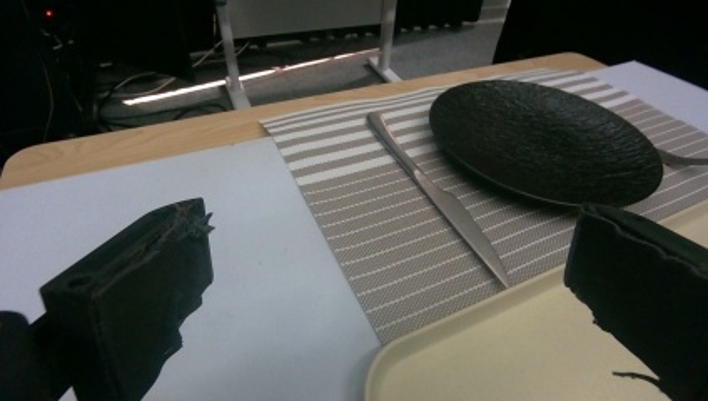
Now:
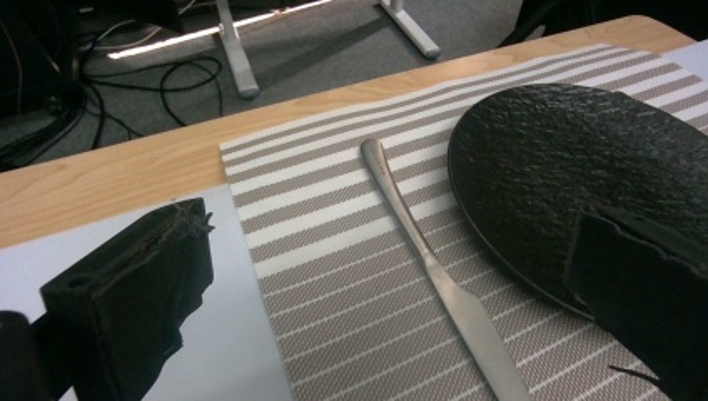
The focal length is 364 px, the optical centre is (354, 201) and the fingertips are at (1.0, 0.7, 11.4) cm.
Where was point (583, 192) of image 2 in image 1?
[525, 142]
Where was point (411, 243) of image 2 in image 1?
[406, 168]
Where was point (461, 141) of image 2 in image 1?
[439, 109]
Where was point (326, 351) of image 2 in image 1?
[349, 223]
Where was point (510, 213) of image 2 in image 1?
[474, 149]
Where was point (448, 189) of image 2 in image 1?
[431, 141]
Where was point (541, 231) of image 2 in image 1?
[496, 160]
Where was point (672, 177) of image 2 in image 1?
[588, 135]
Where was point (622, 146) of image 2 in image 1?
[554, 118]
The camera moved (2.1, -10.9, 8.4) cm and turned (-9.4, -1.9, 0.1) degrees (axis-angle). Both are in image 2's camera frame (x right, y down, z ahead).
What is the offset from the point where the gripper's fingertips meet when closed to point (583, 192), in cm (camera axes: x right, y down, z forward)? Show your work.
Same point in image 1: (525, 142)
Lens distortion: small
With the camera's turn undone = (525, 142) rotated by (9.4, 1.9, -0.1) degrees = (547, 77)
Shift in y = 77 - 192 = -115 px
Pixels from centre = 77 - 201 = -124 px
Depth = (focal length * move down - pixels from centre * move ahead) / shift = (364 * (-10.9) - (-124) * 8.4) / (-115) = (-3967.6 - (-1041.6)) / (-115) = -2926 / (-115) = 25.4 cm
Right of the camera ~ 16.1 cm
Down from the camera ~ -0.6 cm
From the fingertips = (right, down, depth) - fingertips = (16.1, -0.6, 25.4) - (1.0, 0.7, 11.4) = (15.1, -1.3, 14.0) cm
Is that point where the fingertips would close? no
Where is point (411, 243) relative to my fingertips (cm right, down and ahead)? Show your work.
Same point in image 1: (406, 168)
Lens distortion: small
With the camera's turn undone = (406, 168) rotated by (9.4, 1.9, -0.1) degrees = (420, 106)
Shift in y = 106 - 243 = -137 px
Pixels from centre = 106 - 201 = -95 px
Depth = (focal length * move down - pixels from centre * move ahead) / shift = (364 * (-10.9) - (-95) * 8.4) / (-137) = (-3967.6 - (-798)) / (-137) = -3169.6 / (-137) = 23.1 cm
Right of the camera = (x - centre x) * depth / focal length = (411 - 354) * 23.1 / 364 = 3.6 cm
Down from the camera = (y - centre y) * depth / focal length = (243 - 201) * 23.1 / 364 = 2.7 cm
From the fingertips = (right, down, depth) - fingertips = (3.6, 2.7, 23.1) - (1.0, 0.7, 11.4) = (2.6, 2.0, 11.7) cm
Is that point where the fingertips would close? no
